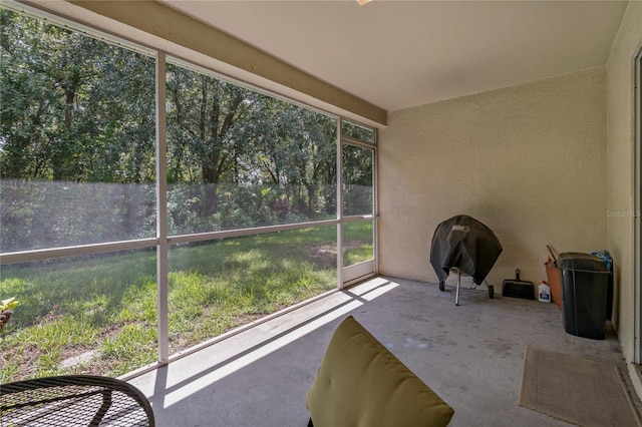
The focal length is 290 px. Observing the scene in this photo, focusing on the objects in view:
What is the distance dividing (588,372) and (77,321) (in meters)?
3.69

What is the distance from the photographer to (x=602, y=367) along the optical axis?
7.25 ft

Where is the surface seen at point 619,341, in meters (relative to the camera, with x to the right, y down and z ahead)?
(2.68, 1.15, 2.58)

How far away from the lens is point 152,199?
2.29 meters

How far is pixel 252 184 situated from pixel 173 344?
1.65 metres

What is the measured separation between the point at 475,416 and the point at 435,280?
2913mm

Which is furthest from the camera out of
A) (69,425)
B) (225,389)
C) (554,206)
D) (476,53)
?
(554,206)

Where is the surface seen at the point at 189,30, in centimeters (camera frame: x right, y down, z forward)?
(-104, -144, 226)

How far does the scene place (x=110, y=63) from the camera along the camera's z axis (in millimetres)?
2084

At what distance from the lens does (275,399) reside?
6.23 ft

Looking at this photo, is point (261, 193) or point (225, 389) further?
point (261, 193)

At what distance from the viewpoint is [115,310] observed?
6.99 ft

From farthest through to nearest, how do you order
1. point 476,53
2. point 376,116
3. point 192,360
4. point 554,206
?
1. point 376,116
2. point 554,206
3. point 476,53
4. point 192,360

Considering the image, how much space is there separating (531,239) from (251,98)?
3.88 m

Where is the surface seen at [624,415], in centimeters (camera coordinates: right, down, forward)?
(182, 121, 172)

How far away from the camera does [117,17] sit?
1.90 meters

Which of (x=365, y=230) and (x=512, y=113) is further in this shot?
(x=365, y=230)

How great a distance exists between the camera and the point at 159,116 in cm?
229

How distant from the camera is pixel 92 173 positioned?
200cm

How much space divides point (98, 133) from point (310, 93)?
7.05 feet

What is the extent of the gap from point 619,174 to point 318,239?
314 cm

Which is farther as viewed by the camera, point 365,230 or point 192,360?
point 365,230

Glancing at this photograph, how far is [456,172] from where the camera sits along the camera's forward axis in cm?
423
